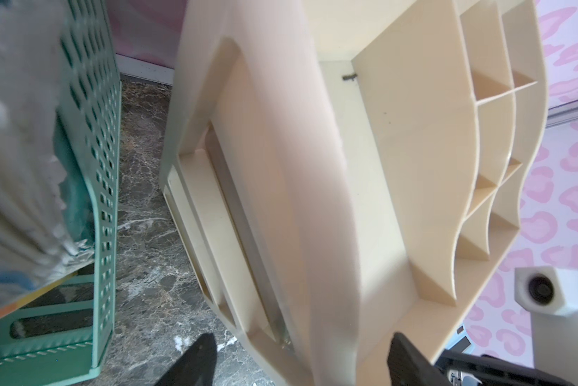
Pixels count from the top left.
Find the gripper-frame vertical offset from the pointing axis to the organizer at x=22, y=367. Go 9.5 cm down.
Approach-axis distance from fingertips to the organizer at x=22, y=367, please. It's 5.0 cm.
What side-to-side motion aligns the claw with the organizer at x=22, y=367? Just about 21.7 cm to the left.
